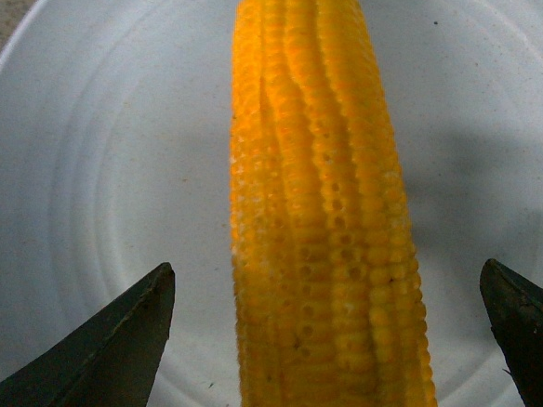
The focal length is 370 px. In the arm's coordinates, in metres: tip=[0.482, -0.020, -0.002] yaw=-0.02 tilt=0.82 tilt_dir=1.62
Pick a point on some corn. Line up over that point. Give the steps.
Corn: pixel (319, 192)
Going straight down, the gripper lands at: (325, 271)
Error right in the image: about -0.001 m
Error up in the image: about 0.014 m
Image right, in the arm's axes = (cos(yaw), sin(yaw)) = (cos(-0.02), sin(-0.02)) = (1.000, -0.020)
Image up, in the arm's axes = (-sin(yaw), cos(yaw)) = (0.020, 1.000)
Move = error right * image right + error up * image up = -0.001 * (1.000, -0.020) + 0.014 * (0.020, 1.000) = (-0.001, 0.014) m
Target = tip + move = (0.482, -0.020) + (-0.001, 0.014) = (0.481, -0.006) m
Distance to move = sqrt((-0.001)^2 + 0.014^2) = 0.014 m
Lined up to begin with (within 0.02 m)? 0.014 < 0.02, so yes
